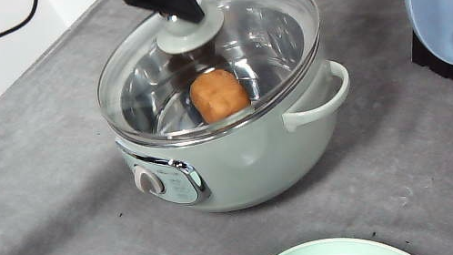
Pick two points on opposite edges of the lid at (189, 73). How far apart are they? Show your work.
True span ≈ 24.0 cm
Endpoints: (105, 117), (316, 8)
Span in the image = sqrt((316 - 105)^2 + (117 - 8)^2) = 237 px
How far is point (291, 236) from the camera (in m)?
0.43
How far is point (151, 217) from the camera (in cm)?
51.4
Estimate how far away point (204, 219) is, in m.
0.48
